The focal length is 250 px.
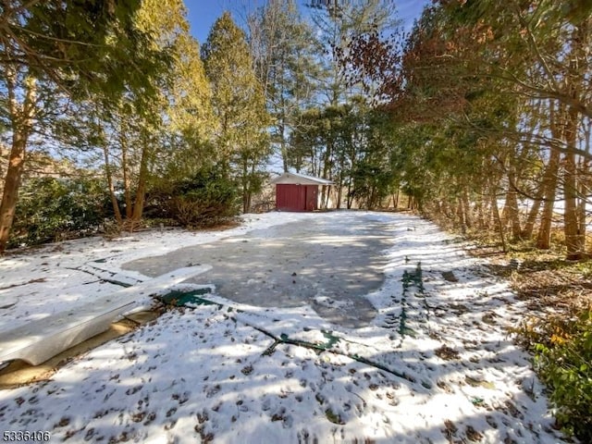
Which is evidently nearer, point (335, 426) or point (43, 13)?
point (335, 426)

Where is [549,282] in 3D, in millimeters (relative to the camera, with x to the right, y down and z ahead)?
(3736, 891, 3645)

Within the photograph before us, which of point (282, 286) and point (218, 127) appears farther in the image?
point (218, 127)

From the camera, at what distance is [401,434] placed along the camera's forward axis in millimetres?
1512

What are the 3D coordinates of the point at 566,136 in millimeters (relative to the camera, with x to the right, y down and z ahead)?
(4775, -1510, 4371)

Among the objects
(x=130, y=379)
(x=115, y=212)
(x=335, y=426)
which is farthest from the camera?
(x=115, y=212)

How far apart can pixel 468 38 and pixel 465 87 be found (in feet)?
1.90

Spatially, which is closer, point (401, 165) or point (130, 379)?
point (130, 379)

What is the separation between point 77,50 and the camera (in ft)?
8.66

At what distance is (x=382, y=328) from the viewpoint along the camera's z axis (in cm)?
263

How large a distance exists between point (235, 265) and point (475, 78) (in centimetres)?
472

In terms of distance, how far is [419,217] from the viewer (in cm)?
1306

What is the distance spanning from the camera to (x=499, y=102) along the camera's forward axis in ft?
16.3

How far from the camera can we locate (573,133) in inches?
156

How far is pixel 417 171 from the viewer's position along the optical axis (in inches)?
454

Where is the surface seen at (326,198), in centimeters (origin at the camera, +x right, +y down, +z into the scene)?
(288, -219, 2298)

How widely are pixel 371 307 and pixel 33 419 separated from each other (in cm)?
301

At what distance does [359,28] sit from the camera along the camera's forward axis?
18.5ft

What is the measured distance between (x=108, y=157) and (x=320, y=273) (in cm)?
620

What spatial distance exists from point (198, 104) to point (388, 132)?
6.51 meters

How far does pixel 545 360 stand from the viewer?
2.05 meters

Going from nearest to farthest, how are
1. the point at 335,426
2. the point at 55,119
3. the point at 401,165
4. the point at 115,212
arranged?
the point at 335,426 < the point at 55,119 < the point at 115,212 < the point at 401,165

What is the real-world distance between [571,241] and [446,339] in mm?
3716
